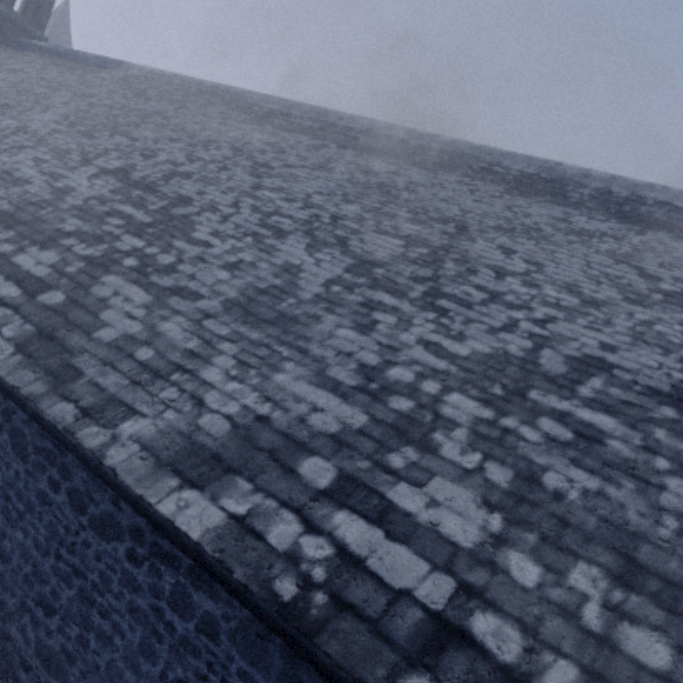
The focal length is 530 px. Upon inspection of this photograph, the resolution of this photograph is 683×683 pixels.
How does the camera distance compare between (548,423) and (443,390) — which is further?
(443,390)

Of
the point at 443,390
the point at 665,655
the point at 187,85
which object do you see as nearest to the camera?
the point at 665,655

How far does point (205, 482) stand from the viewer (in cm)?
447

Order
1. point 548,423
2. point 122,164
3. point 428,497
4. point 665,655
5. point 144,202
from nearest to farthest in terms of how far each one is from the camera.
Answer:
point 665,655
point 428,497
point 548,423
point 144,202
point 122,164

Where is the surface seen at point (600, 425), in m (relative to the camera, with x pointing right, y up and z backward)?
(2.41, -0.78, -4.73)

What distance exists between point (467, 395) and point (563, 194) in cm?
587

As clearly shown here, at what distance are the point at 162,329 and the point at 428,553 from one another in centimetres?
408

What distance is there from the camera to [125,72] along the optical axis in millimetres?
17014

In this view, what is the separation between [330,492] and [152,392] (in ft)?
7.33

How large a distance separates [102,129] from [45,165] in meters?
2.34

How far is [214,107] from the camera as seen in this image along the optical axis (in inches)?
555

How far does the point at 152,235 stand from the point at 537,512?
6741 millimetres

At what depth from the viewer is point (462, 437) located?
4.70 metres

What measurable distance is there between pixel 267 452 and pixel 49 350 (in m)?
3.00

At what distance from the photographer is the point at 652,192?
887 cm

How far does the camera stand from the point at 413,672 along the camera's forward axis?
3134mm

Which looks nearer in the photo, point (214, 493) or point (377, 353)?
point (214, 493)

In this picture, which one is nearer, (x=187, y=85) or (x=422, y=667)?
(x=422, y=667)

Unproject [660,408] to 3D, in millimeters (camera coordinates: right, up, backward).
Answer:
(3071, -652, -4875)

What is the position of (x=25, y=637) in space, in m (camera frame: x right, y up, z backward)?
(-3.04, -2.87, -5.13)

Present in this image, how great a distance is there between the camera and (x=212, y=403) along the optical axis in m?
5.25

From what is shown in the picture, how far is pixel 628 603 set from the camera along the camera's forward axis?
3.37 meters

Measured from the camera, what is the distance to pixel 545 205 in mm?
9102
